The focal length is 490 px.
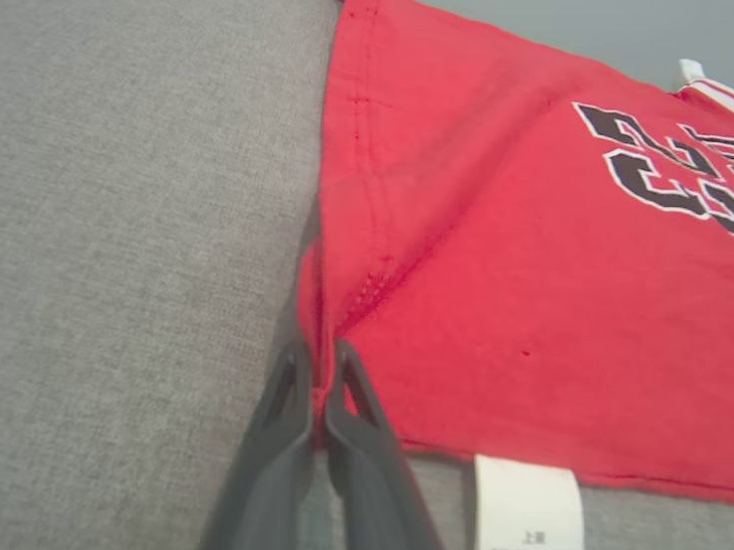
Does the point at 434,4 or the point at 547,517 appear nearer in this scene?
the point at 547,517

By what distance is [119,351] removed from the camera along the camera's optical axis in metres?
0.11

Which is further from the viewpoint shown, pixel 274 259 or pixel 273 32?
pixel 273 32

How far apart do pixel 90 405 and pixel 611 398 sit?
0.429 ft

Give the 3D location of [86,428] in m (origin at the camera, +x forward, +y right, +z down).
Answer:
(0.096, -0.058, 0.032)

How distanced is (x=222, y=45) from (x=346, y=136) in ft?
0.26

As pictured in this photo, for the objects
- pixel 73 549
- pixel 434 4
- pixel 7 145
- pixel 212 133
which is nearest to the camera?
pixel 73 549

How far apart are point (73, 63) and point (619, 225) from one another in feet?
0.69

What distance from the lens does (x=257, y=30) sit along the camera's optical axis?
22.8 centimetres

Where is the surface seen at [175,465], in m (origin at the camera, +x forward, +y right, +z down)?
(0.097, -0.039, 0.040)

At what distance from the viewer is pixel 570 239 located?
0.585ft

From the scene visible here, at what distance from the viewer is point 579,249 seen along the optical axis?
17.6 cm

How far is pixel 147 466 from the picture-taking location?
9.5 centimetres

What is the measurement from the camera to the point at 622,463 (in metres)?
0.13

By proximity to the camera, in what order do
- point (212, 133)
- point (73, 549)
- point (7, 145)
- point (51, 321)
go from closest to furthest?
point (73, 549) → point (51, 321) → point (7, 145) → point (212, 133)

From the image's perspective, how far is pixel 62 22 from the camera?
18.7cm

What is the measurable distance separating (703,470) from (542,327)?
55mm

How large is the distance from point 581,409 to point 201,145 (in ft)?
0.45

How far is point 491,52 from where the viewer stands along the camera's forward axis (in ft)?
0.90

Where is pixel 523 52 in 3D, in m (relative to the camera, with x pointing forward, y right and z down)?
(0.286, 0.088, -0.126)

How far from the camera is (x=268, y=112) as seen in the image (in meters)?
0.18

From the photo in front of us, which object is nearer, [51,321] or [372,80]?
[51,321]

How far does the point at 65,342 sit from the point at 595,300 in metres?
0.15
